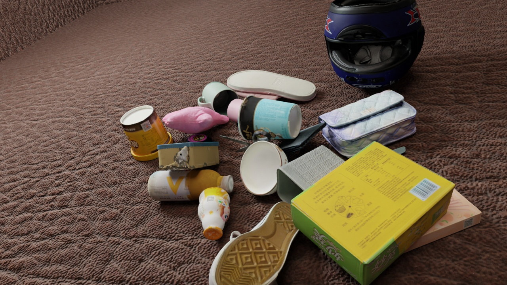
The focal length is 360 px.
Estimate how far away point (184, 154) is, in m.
0.80
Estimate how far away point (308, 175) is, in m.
0.65
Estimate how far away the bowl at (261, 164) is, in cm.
76.9
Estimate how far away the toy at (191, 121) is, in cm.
98.2
